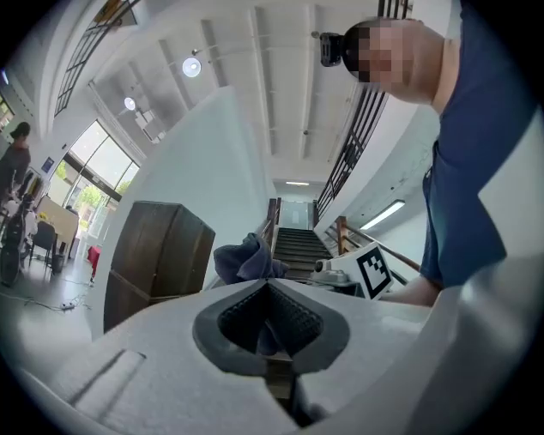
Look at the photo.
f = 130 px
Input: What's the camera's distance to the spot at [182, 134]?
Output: About 31.2 cm.
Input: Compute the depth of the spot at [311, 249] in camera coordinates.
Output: About 288.8 cm.
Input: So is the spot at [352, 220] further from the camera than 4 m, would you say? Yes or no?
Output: No.
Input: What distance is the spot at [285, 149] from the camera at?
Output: About 566.9 cm.
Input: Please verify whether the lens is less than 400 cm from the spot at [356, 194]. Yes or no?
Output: Yes.
